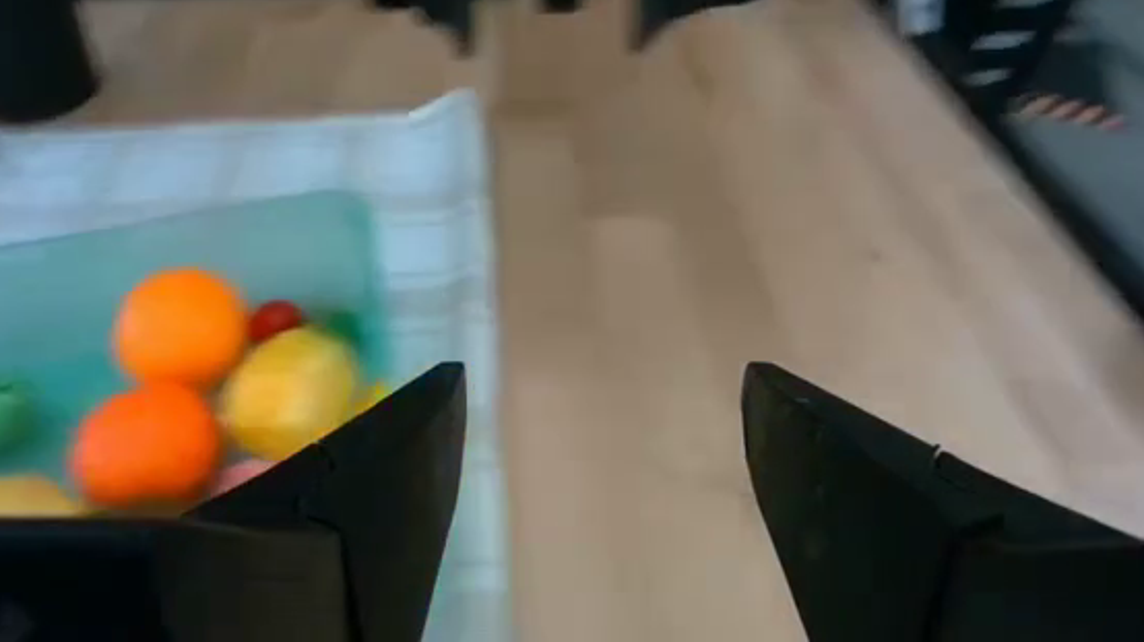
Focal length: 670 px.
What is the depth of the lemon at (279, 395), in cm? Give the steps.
Real span: about 5.8 cm
Edge pixels: (224, 428), (353, 351)
Span in the image = sqrt((353 - 224)^2 + (428 - 351)^2) = 150 px
Distance from the camera = focal length * real span / span in the image = 670 * 5.8 / 150 = 25.9 cm
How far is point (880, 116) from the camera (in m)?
0.469
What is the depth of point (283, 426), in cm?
26.0
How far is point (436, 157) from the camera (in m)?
0.418
